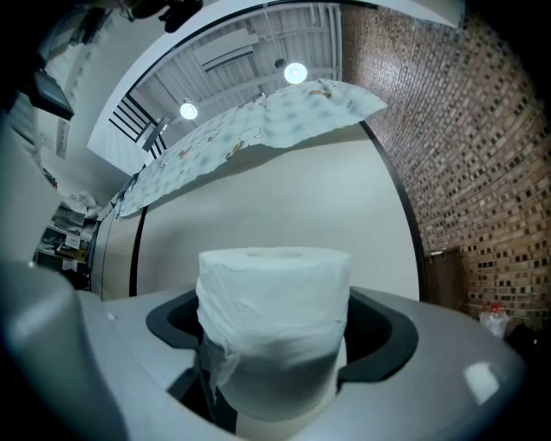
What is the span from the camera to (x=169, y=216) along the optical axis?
14.10 inches

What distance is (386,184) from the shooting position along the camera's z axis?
0.18m

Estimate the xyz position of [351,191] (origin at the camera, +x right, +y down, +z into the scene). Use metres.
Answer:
(0.132, -0.048, 0.204)

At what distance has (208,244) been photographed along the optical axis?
26.6 cm

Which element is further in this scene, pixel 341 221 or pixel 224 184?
pixel 224 184

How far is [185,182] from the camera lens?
34.5 centimetres

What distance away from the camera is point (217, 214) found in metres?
0.28

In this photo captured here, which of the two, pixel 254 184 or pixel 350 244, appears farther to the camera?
pixel 254 184

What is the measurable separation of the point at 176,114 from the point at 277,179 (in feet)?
14.70

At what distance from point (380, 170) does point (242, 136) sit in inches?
12.47

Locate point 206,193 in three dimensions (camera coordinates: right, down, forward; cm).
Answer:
(-18.7, -6.9, 32.2)

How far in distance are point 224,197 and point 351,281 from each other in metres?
0.30

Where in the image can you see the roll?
[274,309]

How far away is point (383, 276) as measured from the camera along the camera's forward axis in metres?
0.15

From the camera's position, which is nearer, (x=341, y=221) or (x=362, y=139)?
(x=341, y=221)

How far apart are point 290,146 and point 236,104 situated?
4.04m

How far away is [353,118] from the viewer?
215mm

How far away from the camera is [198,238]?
0.28 meters
